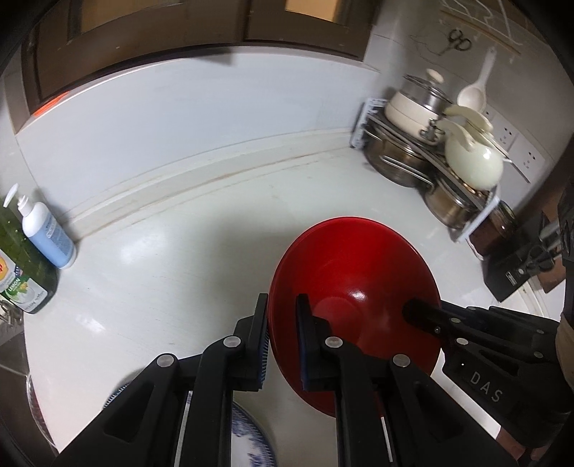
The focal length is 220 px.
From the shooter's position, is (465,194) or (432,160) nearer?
(465,194)

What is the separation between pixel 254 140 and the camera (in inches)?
15.63

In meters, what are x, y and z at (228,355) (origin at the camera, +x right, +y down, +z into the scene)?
(-0.020, 0.040, 0.070)

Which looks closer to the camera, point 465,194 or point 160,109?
point 160,109

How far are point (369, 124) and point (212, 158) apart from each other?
1.291ft

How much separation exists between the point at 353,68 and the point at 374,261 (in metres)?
0.459

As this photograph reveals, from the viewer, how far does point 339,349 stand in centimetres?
7.2

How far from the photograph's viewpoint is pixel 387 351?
131mm

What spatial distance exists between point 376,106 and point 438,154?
196 mm

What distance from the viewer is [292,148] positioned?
1.489 ft

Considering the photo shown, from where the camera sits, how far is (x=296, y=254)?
128mm

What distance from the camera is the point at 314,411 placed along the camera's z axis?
20.4 cm

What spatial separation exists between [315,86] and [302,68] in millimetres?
57

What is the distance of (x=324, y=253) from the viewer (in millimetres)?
149

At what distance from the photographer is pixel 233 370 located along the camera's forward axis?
0.220 feet

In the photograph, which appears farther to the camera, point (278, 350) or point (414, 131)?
point (414, 131)

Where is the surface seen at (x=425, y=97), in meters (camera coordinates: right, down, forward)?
(0.320, -0.332, 0.340)

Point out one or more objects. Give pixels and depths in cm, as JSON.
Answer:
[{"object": "white counter", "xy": [179, 280], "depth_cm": 27.7}]
